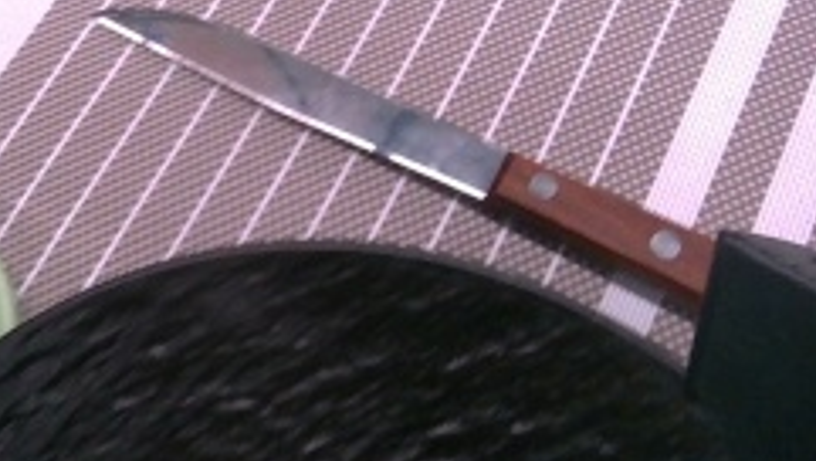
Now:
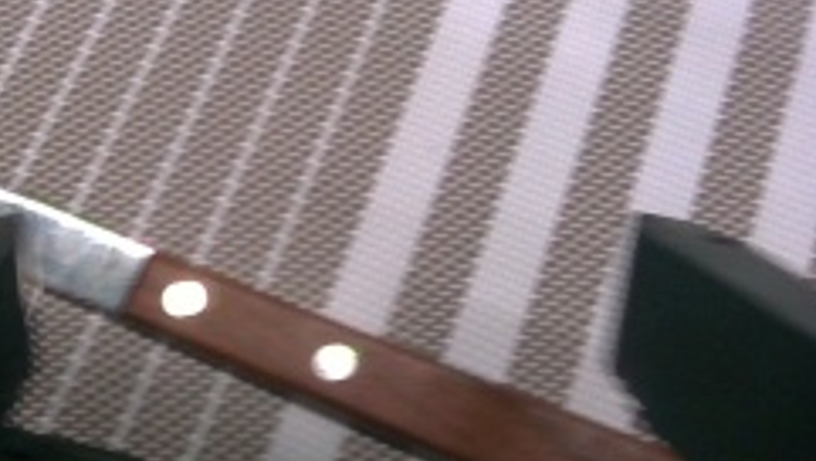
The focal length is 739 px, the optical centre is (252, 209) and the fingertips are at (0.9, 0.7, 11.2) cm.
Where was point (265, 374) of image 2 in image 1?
[607, 248]
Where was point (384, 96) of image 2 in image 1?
[687, 58]
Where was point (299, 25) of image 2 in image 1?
out of view
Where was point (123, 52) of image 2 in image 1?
[471, 8]
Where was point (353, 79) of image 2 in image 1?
[660, 44]
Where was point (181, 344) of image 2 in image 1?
[536, 221]
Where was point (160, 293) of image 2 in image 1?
[523, 180]
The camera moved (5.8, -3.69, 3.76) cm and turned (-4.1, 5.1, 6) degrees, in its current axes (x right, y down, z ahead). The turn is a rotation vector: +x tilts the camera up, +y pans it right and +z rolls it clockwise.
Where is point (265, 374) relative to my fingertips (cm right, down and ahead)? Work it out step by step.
Match in image 1: (607, 248)
Lens distortion: small
With the camera's turn undone = (607, 248) rotated by (4.1, -5.1, -6) degrees = (529, 162)
Parallax in x = 529 - 265 = 264 px
Pixels from centre = 529 - 252 = 277 px
Depth = (focal length * move right - pixels from centre * move ahead) / parallax = (739 * 5.8 - 277 * 3.76) / 264 = (4286.2 - 1041.52) / 264 = 3244.68 / 264 = 12.3 cm
Right of the camera = (x - centre x) * depth / focal length = (265 - 252) * 12.3 / 739 = 0.2 cm
Down from the camera = (y - centre y) * depth / focal length = (374 - 209) * 12.3 / 739 = 2.7 cm
From the fingertips = (right, down, depth) - fingertips = (0.2, 2.7, 12.3) - (0.9, 0.7, 11.2) = (-0.7, 2.0, 1.1) cm
Would the fingertips close on that exact spot? no
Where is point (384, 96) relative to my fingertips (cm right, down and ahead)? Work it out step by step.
Match in image 1: (687, 58)
Lens distortion: small
With the camera's turn undone = (687, 58) rotated by (4.1, -5.1, -6) degrees = (590, -30)
Parallax in x = 590 - 384 = 206 px
Pixels from centre = 590 - 252 = 338 px
Depth = (focal length * move right - pixels from centre * move ahead) / parallax = (739 * 5.8 - 338 * 3.76) / 206 = (4286.2 - 1270.88) / 206 = 3015.32 / 206 = 14.6 cm
Right of the camera = (x - centre x) * depth / focal length = (384 - 252) * 14.6 / 739 = 2.6 cm
Down from the camera = (y - centre y) * depth / focal length = (96 - 209) * 14.6 / 739 = -2.2 cm
From the fingertips = (right, down, depth) - fingertips = (2.6, -2.2, 14.6) - (0.9, 0.7, 11.2) = (1.7, -2.9, 3.4) cm
Would the fingertips close on that exact spot? no
